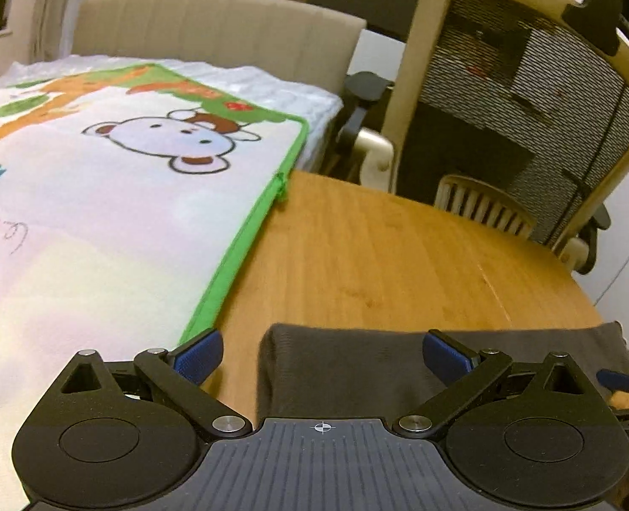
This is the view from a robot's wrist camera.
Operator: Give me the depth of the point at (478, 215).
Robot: It's roughly 0.473 m from the lens.
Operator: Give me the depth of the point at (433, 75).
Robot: It's roughly 0.404 m from the lens.
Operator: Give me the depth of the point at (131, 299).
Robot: It's roughly 0.152 m from the lens.
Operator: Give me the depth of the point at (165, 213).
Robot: It's roughly 0.212 m from the lens.
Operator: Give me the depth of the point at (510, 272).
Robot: It's roughly 0.341 m from the lens.
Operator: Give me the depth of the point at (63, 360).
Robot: It's roughly 0.112 m from the lens.
